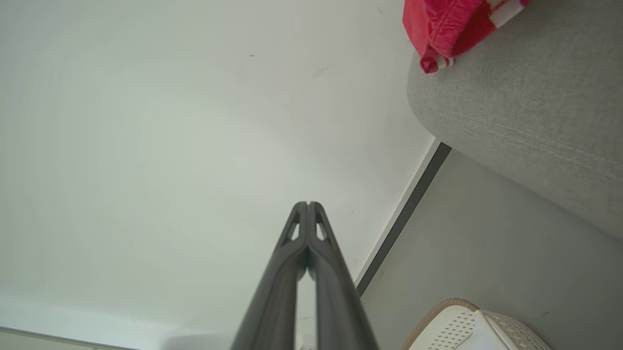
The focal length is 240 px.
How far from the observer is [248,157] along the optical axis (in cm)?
65.1

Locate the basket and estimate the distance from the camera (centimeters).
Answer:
[453,325], 42.7 centimeters

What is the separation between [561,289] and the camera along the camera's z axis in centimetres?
37.1

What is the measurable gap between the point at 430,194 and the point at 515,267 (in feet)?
1.048

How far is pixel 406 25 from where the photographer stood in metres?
0.279

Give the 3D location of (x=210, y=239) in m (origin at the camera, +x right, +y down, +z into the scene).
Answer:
(-0.322, 0.149, 0.769)

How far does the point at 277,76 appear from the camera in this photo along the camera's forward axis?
561 mm

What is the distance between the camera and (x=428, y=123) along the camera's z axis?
34.9 centimetres

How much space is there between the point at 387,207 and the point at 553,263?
41.3cm

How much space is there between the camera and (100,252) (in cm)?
76.1

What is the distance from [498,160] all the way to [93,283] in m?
1.185

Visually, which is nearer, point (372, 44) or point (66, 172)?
point (372, 44)

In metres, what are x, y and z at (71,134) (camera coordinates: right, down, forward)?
(-0.609, -0.152, 0.582)

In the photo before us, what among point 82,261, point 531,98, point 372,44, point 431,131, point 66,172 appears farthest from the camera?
point 82,261

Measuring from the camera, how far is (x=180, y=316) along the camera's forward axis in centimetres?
93.3

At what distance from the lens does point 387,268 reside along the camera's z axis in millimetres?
857

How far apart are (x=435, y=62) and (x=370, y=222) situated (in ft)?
1.916

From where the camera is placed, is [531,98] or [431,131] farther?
[431,131]
